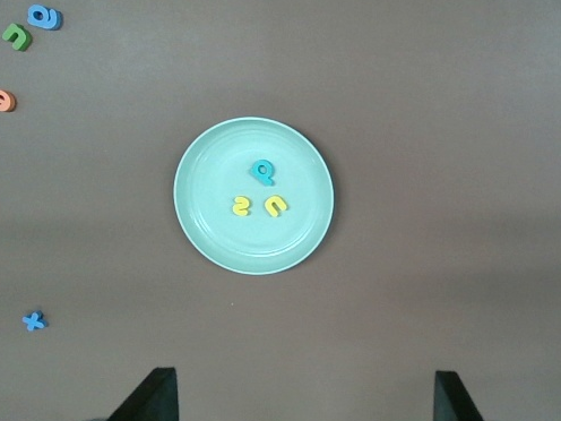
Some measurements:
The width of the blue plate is 19.8 cm.
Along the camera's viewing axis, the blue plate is 55.0 cm out.
